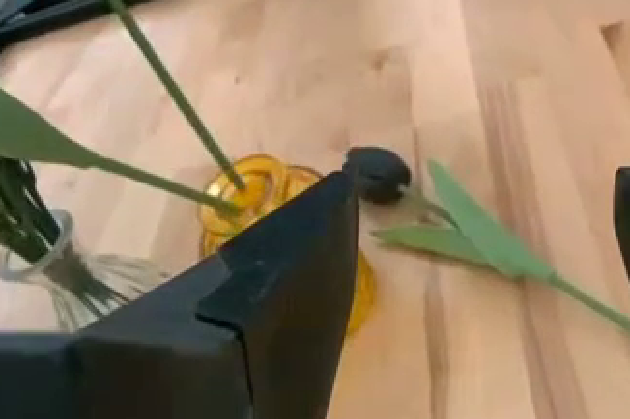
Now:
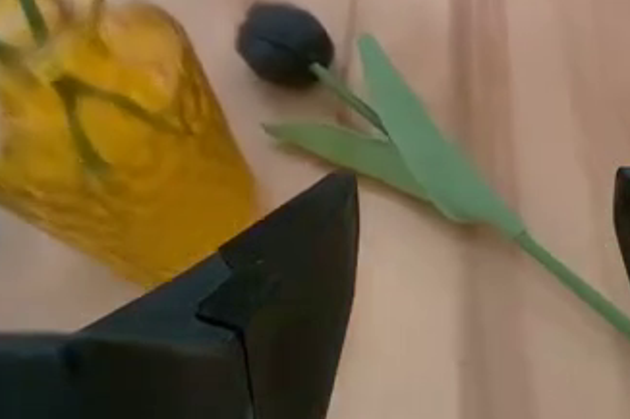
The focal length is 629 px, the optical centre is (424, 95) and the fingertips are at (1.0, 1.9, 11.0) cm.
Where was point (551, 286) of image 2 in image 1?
[581, 311]
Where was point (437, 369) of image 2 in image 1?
[514, 375]
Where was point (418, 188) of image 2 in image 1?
[482, 257]
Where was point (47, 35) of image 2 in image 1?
[248, 194]
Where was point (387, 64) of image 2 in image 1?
[448, 177]
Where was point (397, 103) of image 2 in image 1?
[458, 201]
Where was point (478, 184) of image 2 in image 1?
[521, 248]
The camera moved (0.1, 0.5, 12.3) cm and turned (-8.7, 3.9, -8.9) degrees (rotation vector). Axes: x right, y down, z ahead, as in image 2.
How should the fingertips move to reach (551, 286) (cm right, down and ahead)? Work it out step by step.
In image 1: (581, 311)
Lens distortion: small
Without the rotation = (581, 311) rotated by (8.7, -3.9, 8.9) degrees = (505, 224)
Parallax in y = 224 - 286 = -62 px
Pixels from centre = 224 - 95 = 129 px
Depth = (focal length × move down - pixels from centre × move ahead) / parallax = (629 × 0.5 - 129 × 12.3) / (-62) = (314.5 - 1586.7) / (-62) = -1272.2 / (-62) = 20.5 cm
Right of the camera = (x - centre x) × depth / focal length = (551 - 424) × 20.5 / 629 = 4.1 cm
Down from the camera = (y - centre y) × depth / focal length = (286 - 95) × 20.5 / 629 = 6.2 cm
Offset = (right, down, depth) - fingertips = (4.1, 6.2, 20.5) - (1.0, 1.9, 11.0) = (3.1, 4.3, 9.5) cm
Between the fingers? no
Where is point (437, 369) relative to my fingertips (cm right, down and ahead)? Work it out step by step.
In image 1: (514, 375)
Lens distortion: small
Without the rotation = (514, 375) rotated by (8.7, -3.9, 8.9) degrees = (433, 273)
Parallax in y = 273 - 369 = -96 px
Pixels from centre = 273 - 95 = 178 px
Depth = (focal length × move down - pixels from centre × move ahead) / parallax = (629 × 0.5 - 178 × 12.3) / (-96) = (314.5 - 2189.4) / (-96) = -1874.9 / (-96) = 19.5 cm
Right of the camera = (x - centre x) × depth / focal length = (437 - 424) × 19.5 / 629 = 0.4 cm
Down from the camera = (y - centre y) × depth / focal length = (369 - 95) × 19.5 / 629 = 8.5 cm
Offset = (right, down, depth) - fingertips = (0.4, 8.5, 19.5) - (1.0, 1.9, 11.0) = (-0.6, 6.6, 8.5) cm
Between the fingers? no
